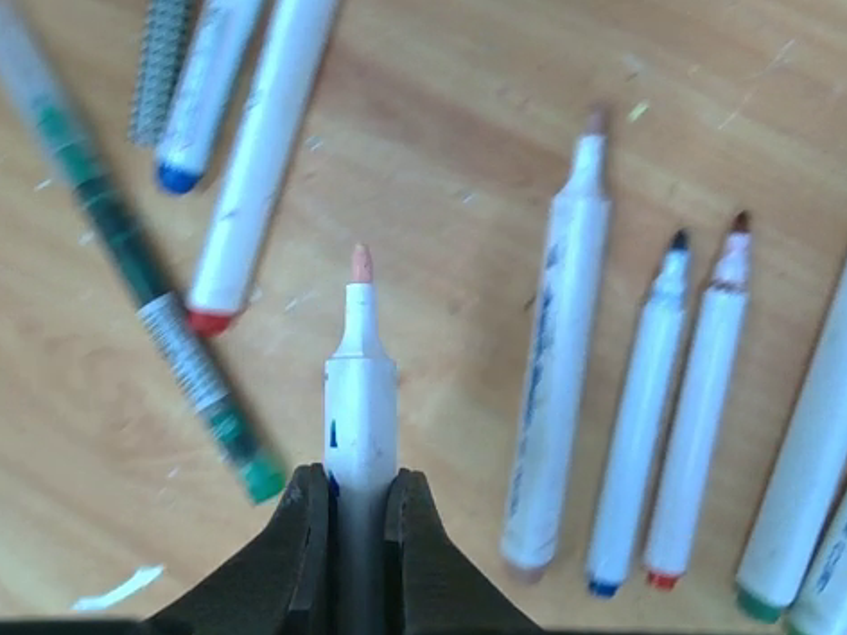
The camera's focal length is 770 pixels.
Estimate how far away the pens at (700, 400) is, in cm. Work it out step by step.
Real size: about 8.9 cm
Edges: (658, 587), (744, 211)
Apparent size = sqrt((744 - 658)^2 + (587 - 211)^2) = 386 px
Distance from the camera = focal length * real size / apparent size = 770 * 8.9 / 386 = 17.8 cm
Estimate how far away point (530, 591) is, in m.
0.198
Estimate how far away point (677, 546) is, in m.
0.180
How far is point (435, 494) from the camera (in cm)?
19.8
